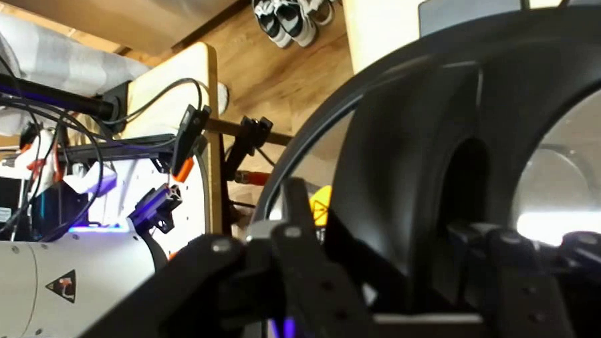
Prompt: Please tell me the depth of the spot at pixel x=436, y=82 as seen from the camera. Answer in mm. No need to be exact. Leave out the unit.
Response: 154

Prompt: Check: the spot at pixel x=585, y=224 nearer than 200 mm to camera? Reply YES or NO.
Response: YES.

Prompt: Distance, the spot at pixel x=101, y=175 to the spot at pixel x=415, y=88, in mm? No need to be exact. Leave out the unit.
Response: 659

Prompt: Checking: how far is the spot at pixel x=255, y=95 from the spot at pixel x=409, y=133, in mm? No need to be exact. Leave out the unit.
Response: 1562

